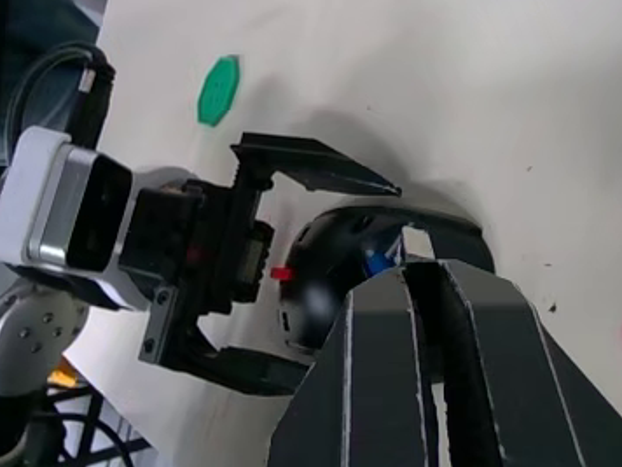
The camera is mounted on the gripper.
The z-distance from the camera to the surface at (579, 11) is 21.4 cm.
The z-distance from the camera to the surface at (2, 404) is 35.6 cm.
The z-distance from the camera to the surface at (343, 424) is 6.5 cm.
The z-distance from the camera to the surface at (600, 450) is 6.2 cm.
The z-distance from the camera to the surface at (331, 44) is 34.4 cm.
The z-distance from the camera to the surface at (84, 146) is 25.7 cm.
